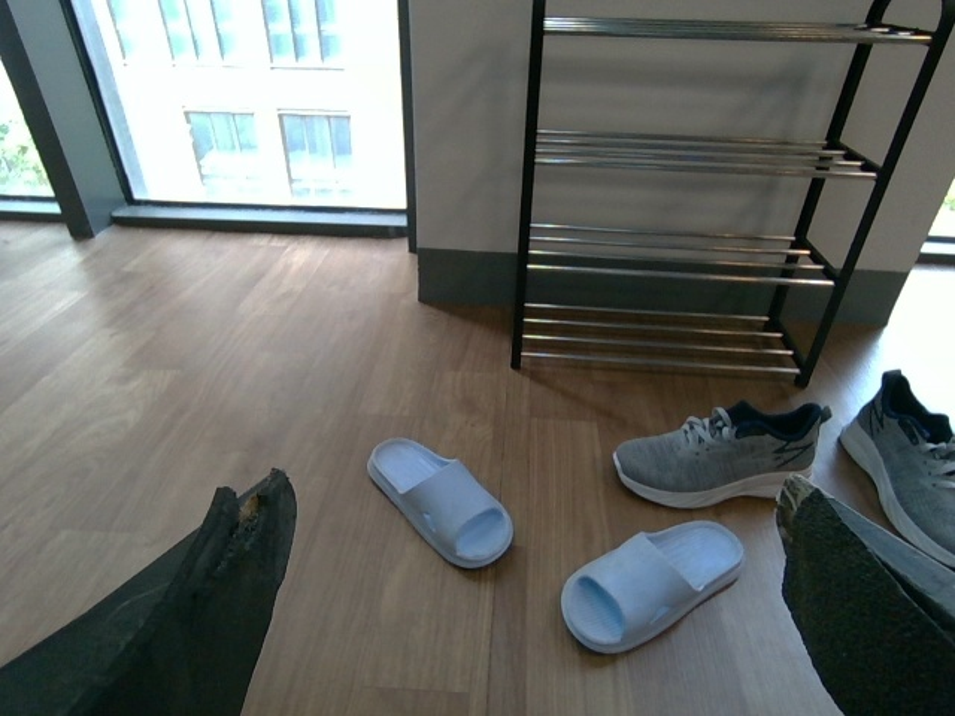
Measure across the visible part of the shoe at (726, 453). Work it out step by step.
Physical span ≈ 24.4 cm
Opposite edges: (616, 468), (816, 441)
Apparent span = √((816 - 616)² + (468 - 441)²) = 202 px
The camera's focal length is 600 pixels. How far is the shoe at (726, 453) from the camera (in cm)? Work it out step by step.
Depth = focal length × physical span / apparent span = 600 × 24.4 / 202 = 72.5 cm
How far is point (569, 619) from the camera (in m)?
0.607
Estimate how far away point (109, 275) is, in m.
1.402
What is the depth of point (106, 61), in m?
1.683
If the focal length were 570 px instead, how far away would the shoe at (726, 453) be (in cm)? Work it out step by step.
Depth = focal length × physical span / apparent span = 570 × 24.4 / 202 = 68.9 cm
